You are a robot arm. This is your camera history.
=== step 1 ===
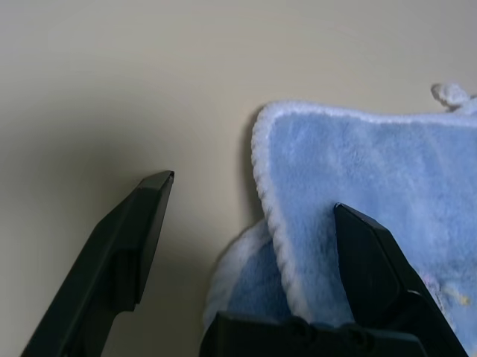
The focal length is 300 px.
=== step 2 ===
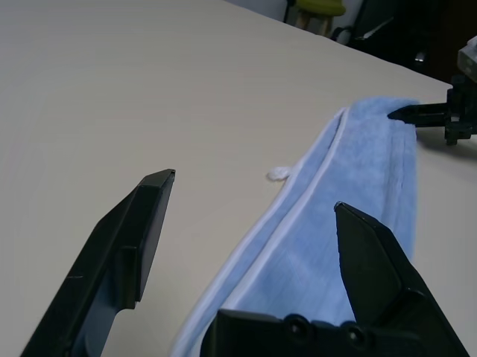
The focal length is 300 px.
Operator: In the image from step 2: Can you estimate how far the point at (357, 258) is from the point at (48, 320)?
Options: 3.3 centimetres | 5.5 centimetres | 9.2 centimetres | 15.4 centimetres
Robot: 9.2 centimetres
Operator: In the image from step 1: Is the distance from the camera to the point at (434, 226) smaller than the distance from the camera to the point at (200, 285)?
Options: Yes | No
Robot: No
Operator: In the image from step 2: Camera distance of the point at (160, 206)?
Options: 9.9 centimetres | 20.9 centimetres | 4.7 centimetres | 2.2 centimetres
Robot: 9.9 centimetres
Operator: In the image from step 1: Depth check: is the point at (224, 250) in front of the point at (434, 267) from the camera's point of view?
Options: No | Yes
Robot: Yes
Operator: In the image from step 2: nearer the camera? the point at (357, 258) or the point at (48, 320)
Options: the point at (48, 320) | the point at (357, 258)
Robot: the point at (48, 320)
